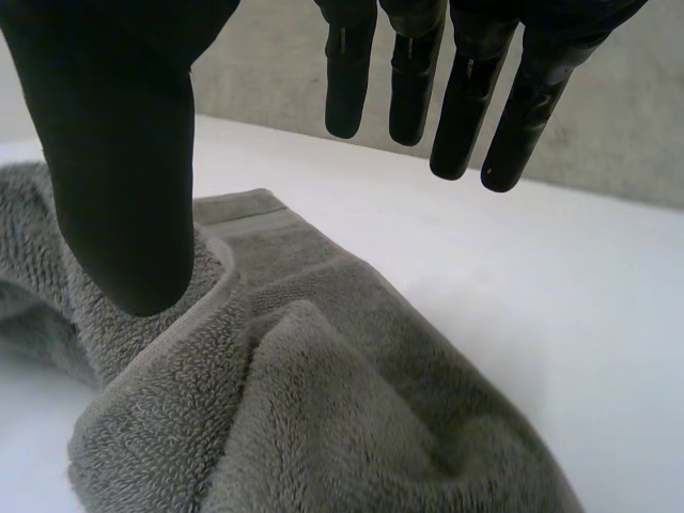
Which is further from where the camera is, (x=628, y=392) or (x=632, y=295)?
(x=632, y=295)

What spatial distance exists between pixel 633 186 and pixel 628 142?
0.061 meters

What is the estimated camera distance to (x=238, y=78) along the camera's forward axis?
84.0cm

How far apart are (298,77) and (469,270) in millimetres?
545

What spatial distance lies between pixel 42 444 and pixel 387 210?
1.251 feet

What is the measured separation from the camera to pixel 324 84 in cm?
74.9

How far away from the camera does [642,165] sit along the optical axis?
0.557 meters

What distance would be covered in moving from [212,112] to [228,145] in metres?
0.241

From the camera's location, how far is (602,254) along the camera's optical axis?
0.434m

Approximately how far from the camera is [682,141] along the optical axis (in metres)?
0.528

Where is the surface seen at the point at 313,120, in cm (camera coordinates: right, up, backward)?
(-4.6, 24.9, -78.8)

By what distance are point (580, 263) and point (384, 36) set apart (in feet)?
1.521

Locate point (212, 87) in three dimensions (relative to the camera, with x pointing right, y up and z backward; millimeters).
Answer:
(-266, 350, -883)

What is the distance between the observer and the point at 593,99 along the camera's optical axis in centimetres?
55.6

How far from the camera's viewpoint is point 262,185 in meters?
0.552

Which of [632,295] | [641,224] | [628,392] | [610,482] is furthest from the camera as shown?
[641,224]

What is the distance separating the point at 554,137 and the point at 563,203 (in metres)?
0.110

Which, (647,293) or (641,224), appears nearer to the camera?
(647,293)

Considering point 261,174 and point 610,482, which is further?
point 261,174

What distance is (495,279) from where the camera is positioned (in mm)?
378

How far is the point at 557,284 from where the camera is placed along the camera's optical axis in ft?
1.238

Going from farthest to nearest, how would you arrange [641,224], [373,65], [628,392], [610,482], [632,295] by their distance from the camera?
[373,65] → [641,224] → [632,295] → [628,392] → [610,482]

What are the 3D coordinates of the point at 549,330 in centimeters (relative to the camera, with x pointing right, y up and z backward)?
(16.4, -6.0, -32.4)
